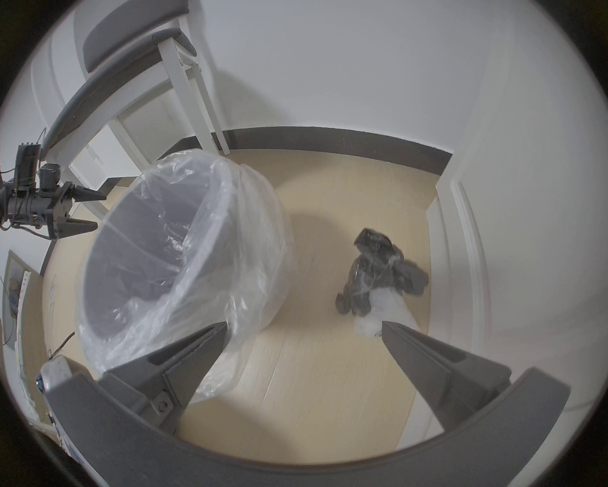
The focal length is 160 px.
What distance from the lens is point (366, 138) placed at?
443 mm

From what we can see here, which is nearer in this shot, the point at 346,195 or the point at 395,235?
the point at 395,235

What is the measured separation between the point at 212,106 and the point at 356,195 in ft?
1.93

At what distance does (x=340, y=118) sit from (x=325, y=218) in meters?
0.33

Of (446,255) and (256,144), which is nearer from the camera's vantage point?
(446,255)

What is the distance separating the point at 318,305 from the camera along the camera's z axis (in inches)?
11.59

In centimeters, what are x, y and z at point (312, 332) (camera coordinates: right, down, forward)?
(1.4, 15.8, 27.1)

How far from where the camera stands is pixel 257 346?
264mm

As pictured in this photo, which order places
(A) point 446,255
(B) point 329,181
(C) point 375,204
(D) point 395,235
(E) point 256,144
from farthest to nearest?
1. (E) point 256,144
2. (B) point 329,181
3. (C) point 375,204
4. (D) point 395,235
5. (A) point 446,255

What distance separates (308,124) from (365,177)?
0.847 ft

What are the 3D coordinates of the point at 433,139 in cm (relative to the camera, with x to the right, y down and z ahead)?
(38.8, -31.2, 36.1)

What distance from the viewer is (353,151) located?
494 millimetres

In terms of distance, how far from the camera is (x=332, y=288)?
1.008 feet

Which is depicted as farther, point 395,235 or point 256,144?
point 256,144

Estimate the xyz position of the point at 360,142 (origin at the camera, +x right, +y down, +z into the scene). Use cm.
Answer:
(18.2, -32.6, 45.9)

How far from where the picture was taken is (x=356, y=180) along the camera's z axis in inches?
17.57

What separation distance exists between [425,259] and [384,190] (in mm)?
217

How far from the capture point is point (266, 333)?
0.28 meters

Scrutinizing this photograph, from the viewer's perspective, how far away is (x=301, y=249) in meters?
0.35

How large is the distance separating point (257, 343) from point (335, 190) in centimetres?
40.5

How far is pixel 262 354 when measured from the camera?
25.6 centimetres

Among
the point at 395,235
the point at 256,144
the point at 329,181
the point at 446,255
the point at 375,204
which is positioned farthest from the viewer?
the point at 256,144

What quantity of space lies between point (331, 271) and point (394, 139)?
445 millimetres
